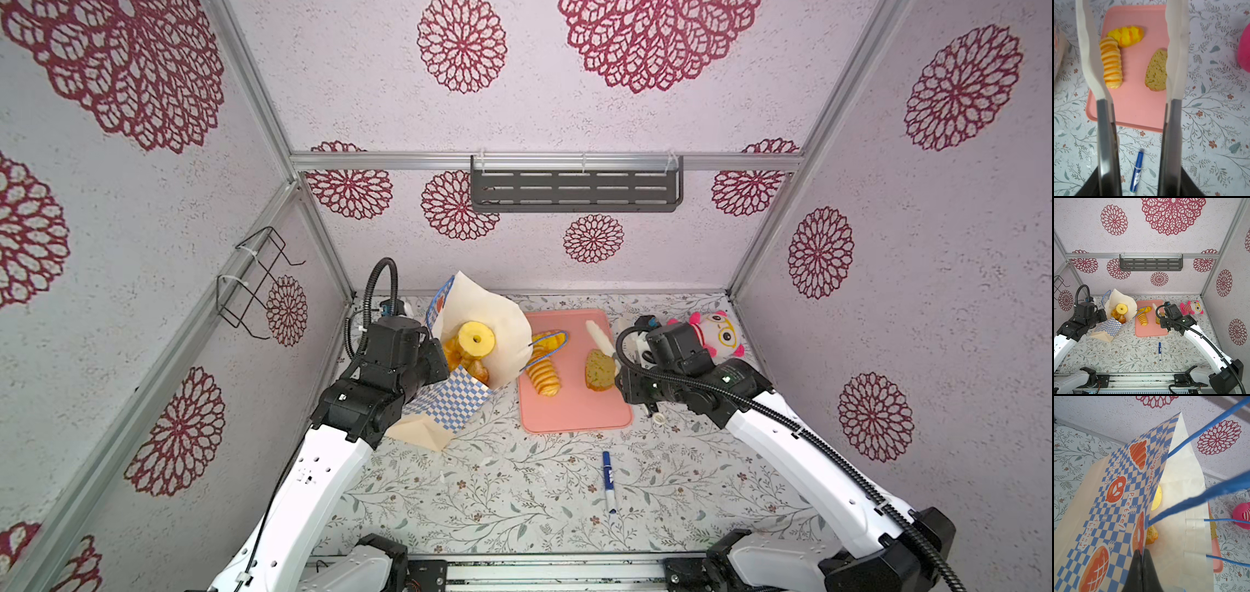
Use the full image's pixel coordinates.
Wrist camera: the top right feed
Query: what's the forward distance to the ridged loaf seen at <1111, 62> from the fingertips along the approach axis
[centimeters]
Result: Still 25.8 centimeters.
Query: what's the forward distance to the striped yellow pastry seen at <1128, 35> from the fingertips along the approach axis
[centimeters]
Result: Still 30.9 centimeters.
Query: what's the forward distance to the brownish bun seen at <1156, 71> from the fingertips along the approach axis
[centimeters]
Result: Still 24.1 centimeters.
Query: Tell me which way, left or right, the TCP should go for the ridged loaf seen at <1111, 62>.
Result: Left, as far as I can tell.
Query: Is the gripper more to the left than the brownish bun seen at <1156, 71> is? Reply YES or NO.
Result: YES
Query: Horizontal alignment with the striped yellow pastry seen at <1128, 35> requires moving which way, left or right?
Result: Hmm, left.
